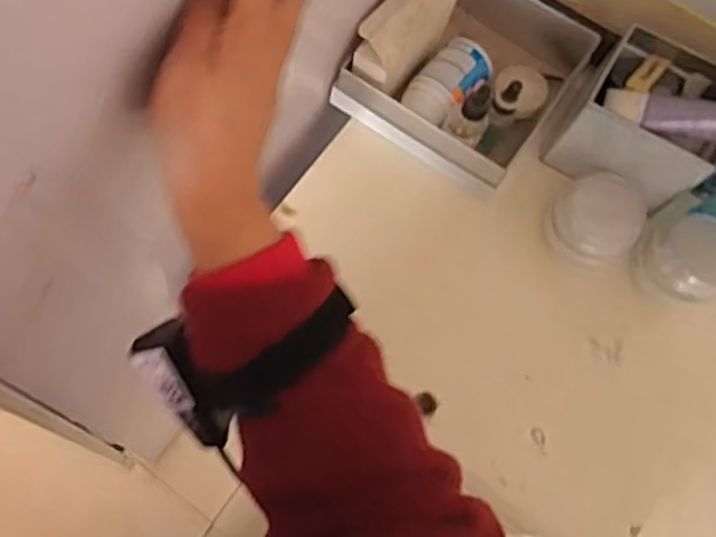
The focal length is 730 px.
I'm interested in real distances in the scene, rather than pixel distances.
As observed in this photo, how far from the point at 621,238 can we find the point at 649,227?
29mm

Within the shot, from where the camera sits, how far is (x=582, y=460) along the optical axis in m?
0.604

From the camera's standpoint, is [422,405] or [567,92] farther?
[567,92]

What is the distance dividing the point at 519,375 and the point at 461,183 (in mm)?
170

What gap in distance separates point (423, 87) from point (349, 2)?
0.323 feet

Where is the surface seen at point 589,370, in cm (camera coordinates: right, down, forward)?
(18.2, 8.2, 62.7)

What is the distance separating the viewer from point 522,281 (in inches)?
25.02

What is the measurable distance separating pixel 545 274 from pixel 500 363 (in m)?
0.084

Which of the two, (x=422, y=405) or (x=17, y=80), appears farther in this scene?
(x=17, y=80)

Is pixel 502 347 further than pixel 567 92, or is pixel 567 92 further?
pixel 567 92

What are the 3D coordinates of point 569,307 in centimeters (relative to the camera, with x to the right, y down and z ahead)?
(17.0, 3.2, 63.8)

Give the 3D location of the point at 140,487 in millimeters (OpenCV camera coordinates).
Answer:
(-412, 415, 1326)

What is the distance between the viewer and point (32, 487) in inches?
51.82

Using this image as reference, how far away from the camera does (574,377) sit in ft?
2.050

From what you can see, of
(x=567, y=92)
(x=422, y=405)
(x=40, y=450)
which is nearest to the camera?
(x=422, y=405)

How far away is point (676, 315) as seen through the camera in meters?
0.635

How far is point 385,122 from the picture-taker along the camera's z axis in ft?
2.156

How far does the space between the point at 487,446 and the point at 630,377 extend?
0.132 m

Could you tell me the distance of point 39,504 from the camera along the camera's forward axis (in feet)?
4.301

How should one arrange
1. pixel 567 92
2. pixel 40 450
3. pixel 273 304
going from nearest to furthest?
pixel 273 304 < pixel 567 92 < pixel 40 450

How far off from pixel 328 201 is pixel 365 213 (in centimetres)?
3.4

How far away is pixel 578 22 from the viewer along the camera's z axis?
67.8 cm

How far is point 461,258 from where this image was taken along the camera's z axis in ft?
2.093
